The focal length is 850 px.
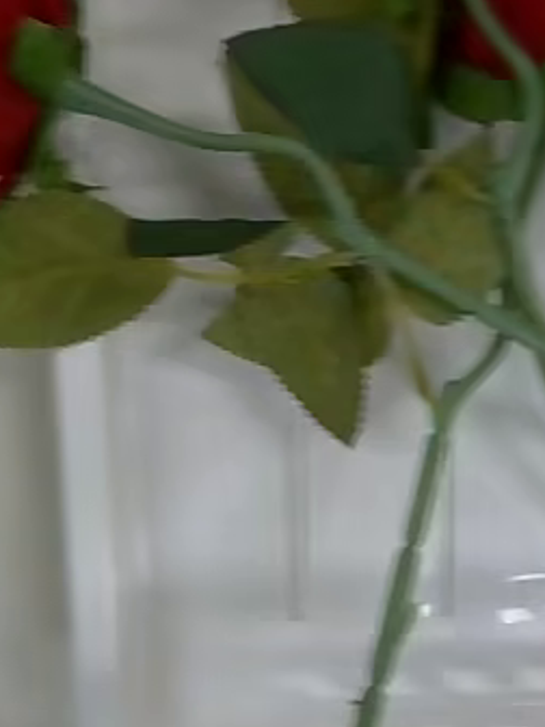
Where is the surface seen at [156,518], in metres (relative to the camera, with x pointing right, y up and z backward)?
(-0.038, -0.050, -0.279)

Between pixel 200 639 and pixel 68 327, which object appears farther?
pixel 200 639

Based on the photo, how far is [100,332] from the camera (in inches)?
9.04

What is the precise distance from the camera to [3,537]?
0.942 feet

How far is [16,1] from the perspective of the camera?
162 mm

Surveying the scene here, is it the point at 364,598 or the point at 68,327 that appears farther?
the point at 364,598

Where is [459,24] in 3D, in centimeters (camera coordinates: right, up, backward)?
(4.8, 8.7, -21.6)

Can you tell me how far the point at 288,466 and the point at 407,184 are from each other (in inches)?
3.90

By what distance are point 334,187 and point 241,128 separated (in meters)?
0.041

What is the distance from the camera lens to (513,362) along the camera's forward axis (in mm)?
278

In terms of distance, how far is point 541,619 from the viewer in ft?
0.973

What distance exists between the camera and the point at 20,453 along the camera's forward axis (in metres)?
0.281

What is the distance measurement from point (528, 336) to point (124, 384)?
0.395ft

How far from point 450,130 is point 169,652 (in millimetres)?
190

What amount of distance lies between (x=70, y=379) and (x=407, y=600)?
134 mm

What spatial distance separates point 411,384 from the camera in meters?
0.277

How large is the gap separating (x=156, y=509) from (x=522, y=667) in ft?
0.436

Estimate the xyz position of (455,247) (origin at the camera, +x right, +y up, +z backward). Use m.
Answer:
(0.047, 0.031, -0.225)

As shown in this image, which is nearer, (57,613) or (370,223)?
(370,223)

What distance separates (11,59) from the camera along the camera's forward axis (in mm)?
165

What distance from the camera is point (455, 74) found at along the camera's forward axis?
222 mm
